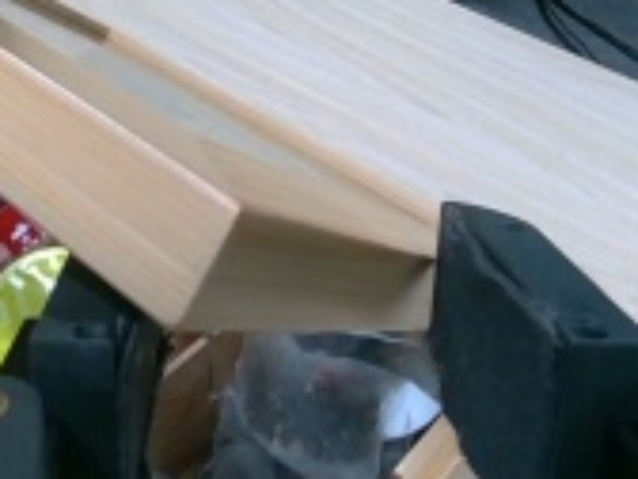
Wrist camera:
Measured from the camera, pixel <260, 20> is 529 mm away.
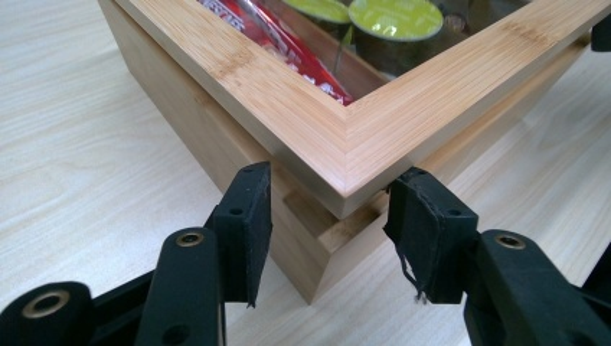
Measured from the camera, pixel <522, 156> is 230 mm away.
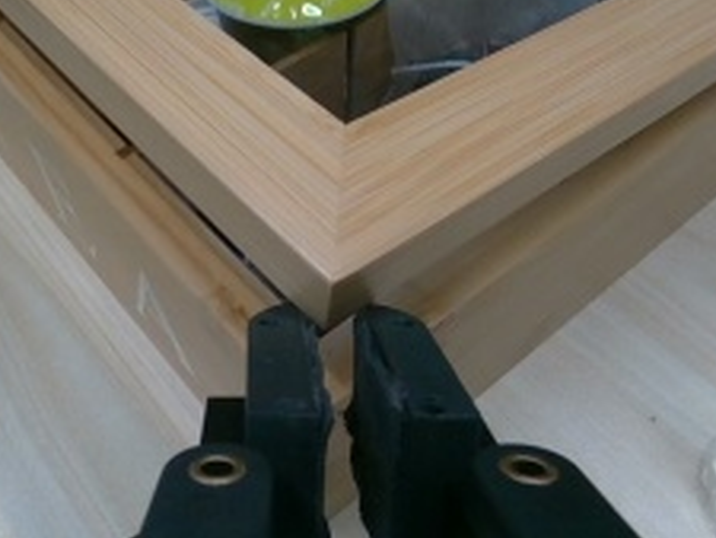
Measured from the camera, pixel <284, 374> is 82 mm away.
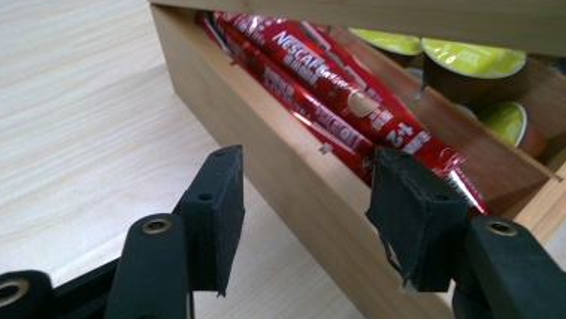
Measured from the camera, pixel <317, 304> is 173 mm away.
